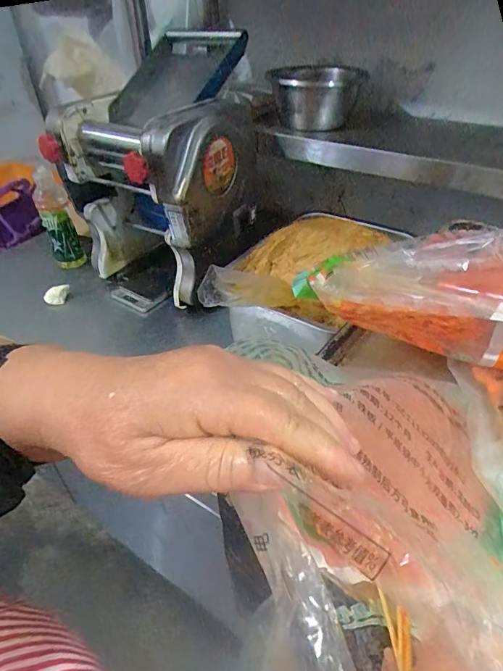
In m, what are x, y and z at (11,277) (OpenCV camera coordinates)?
(-0.612, -0.147, 1.071)

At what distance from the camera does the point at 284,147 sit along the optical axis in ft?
2.744

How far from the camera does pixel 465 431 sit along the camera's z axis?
1.127ft

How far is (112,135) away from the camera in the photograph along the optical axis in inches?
28.56

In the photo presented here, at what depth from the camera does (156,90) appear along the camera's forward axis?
813mm

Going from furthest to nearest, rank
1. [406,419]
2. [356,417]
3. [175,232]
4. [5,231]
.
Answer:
[5,231] → [175,232] → [406,419] → [356,417]

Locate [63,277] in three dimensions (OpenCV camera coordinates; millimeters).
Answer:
(-442, -137, 986)

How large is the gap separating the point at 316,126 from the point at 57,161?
1.650 ft

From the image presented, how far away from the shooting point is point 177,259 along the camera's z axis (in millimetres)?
800

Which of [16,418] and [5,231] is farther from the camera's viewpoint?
[5,231]

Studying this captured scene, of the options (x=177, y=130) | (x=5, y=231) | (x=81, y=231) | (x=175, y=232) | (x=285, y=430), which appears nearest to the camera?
(x=285, y=430)

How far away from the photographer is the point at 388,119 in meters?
0.935

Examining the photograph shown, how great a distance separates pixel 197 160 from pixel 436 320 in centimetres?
49.4

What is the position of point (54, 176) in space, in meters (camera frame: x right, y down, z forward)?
(-0.399, -0.323, 0.851)

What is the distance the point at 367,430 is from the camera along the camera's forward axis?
10.00 inches

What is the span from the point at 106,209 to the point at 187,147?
0.301m

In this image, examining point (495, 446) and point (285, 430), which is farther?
point (495, 446)

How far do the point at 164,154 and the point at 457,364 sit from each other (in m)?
0.523

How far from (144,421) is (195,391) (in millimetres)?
23

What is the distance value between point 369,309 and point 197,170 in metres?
0.452

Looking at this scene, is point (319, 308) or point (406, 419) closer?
point (406, 419)

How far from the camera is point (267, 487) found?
0.164m

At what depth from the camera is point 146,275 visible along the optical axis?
993 mm
